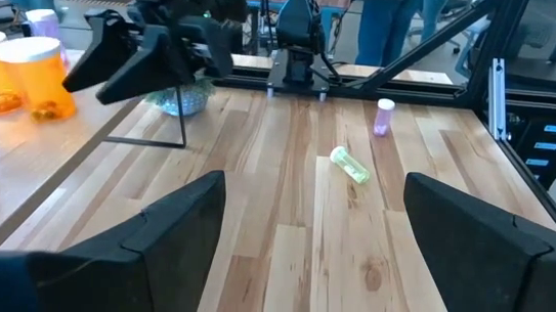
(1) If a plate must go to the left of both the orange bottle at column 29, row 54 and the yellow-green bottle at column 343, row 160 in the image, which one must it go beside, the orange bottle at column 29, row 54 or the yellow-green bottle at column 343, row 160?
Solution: The orange bottle
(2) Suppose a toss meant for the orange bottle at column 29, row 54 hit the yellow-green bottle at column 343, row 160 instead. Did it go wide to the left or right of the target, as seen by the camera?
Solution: Right
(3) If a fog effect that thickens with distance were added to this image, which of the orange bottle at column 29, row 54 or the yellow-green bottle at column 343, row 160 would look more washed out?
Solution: The yellow-green bottle
